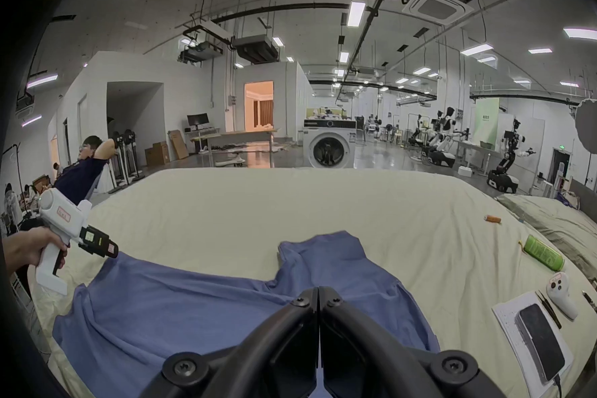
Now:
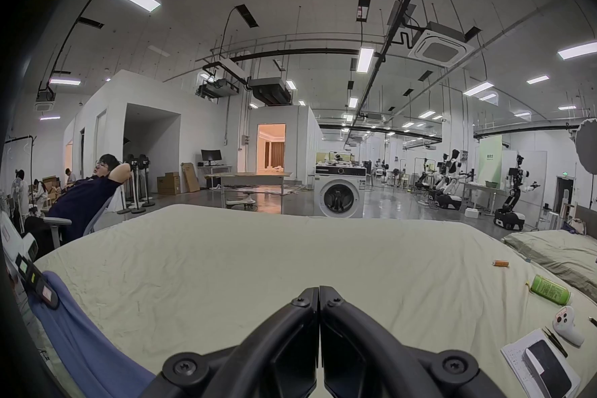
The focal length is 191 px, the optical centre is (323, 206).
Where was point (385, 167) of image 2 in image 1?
[378, 123]
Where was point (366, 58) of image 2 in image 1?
[358, 12]
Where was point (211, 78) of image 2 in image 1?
[192, 43]
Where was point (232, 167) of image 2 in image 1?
[220, 129]
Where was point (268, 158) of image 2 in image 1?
[256, 117]
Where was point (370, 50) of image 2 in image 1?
[362, 4]
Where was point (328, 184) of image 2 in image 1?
[317, 137]
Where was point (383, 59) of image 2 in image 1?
[376, 13]
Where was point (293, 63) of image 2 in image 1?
[279, 20]
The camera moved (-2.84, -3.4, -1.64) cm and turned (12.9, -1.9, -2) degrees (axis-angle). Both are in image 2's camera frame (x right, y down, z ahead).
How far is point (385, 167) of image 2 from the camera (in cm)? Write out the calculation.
Same point in image 1: (378, 123)
Lens distortion: too large to triangulate
Depth ≈ 732.1 cm
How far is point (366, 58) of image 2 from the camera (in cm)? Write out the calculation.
Same point in image 1: (358, 12)
Lens distortion: too large to triangulate
Depth ≈ 339.2 cm
